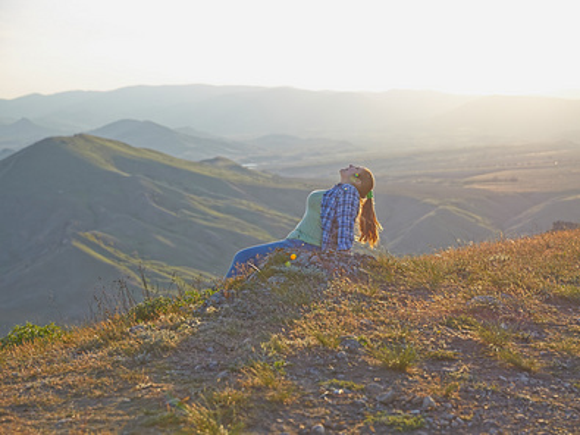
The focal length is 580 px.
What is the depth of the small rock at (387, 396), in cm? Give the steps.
Edges: (376, 400), (396, 393)
Physical size ≈ 13.0 cm
Size in the image = √((396 − 376)² + (400 − 393)²) = 21 px
Distance = focal length × physical size / size in the image = 580 × 13.0 / 21 = 359.0 cm
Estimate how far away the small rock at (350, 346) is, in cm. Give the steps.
Edges: (339, 344), (361, 346)
Physical size ≈ 16.8 cm
Size in the image = √((361 − 339)² + (346 − 344)²) = 22 px
Distance = focal length × physical size / size in the image = 580 × 16.8 / 22 = 442.9 cm
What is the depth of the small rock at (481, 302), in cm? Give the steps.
Edges: (467, 301), (500, 303)
Physical size ≈ 31.5 cm
Size in the image = √((500 − 467)² + (303 − 301)²) = 33 px
Distance = focal length × physical size / size in the image = 580 × 31.5 / 33 = 553.6 cm
